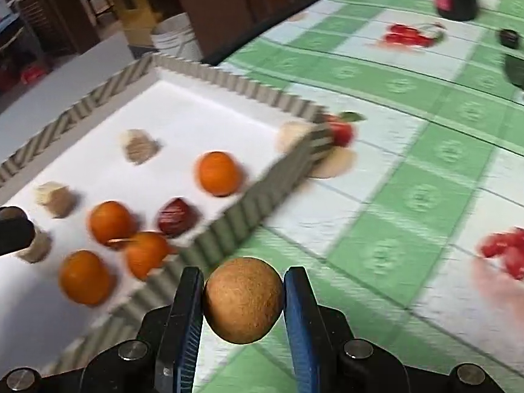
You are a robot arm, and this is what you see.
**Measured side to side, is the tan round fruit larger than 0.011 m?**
Yep.

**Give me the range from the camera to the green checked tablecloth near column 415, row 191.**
Around 0.22 m.

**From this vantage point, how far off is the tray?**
Around 0.22 m.

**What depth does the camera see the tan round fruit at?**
Around 0.10 m.

